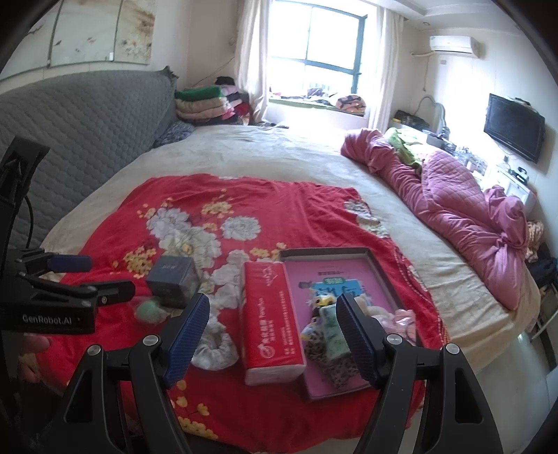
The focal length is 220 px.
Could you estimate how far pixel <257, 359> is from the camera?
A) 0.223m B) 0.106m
A
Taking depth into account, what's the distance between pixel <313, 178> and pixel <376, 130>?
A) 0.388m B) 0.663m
B
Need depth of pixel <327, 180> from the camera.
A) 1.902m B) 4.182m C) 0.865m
C
